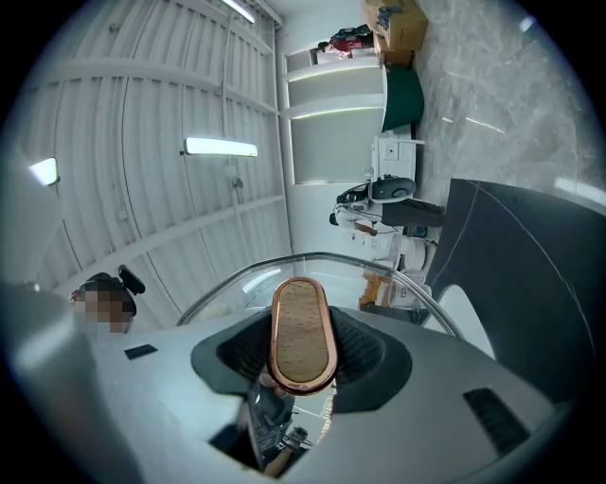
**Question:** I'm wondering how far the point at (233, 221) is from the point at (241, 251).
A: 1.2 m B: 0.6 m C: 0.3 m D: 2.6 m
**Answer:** B

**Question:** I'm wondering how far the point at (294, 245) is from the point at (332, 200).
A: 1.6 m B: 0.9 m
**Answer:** A

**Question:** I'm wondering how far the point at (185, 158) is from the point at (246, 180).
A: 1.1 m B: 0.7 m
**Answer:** A

